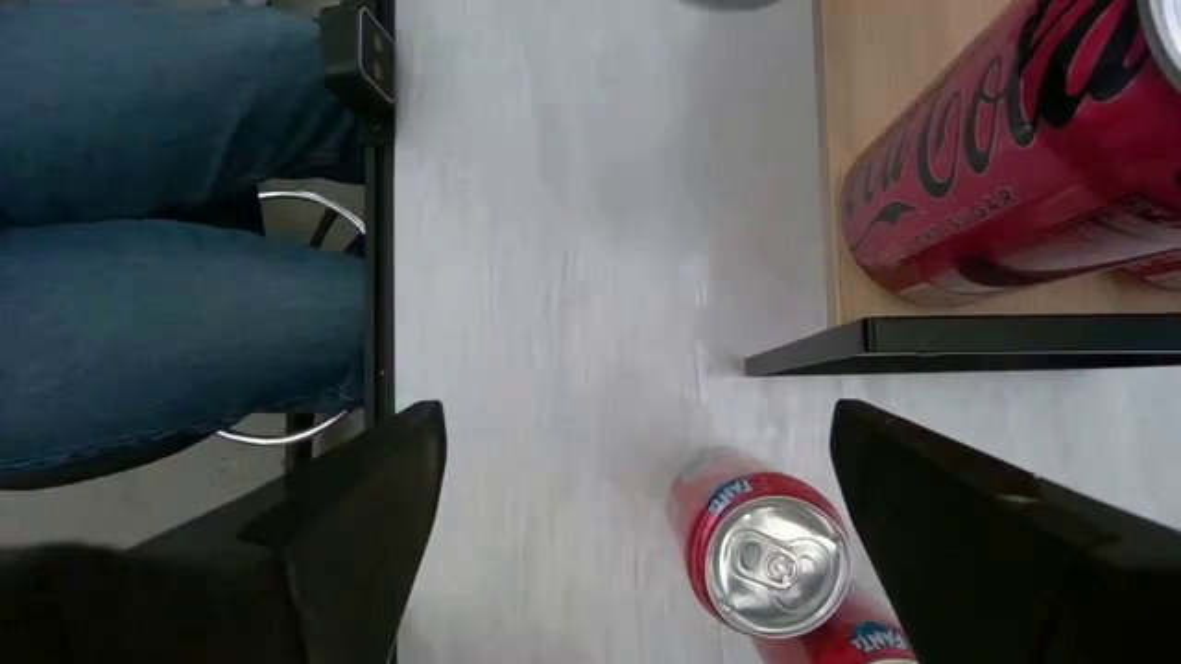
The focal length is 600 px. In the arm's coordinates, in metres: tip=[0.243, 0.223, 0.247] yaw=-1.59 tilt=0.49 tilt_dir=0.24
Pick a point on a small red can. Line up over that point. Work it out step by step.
Small red can: pixel (772, 552)
Spot straight below the gripper: (661, 411)
Error right in the image: about 0.043 m
Error up in the image: about -0.050 m
Image right, in the arm's axes = (cos(yaw), sin(yaw)) = (cos(-1.59), sin(-1.59)) = (-0.019, -1.000)
Image up, in the arm's axes = (-sin(yaw), cos(yaw)) = (1.000, -0.019)
Move = error right * image right + error up * image up = 0.043 * (-0.019, -1.000) + (-0.050) * (1.000, -0.019) = (-0.051, -0.042) m
New position = tip + move = (0.243, 0.223) + (-0.051, -0.042) = (0.192, 0.181) m
Length of the move = sqrt((-0.051)^2 + (-0.042)^2) = 0.066 m
Lined up before the move (within 0.02 m)? 0.066 >= 0.02, so no
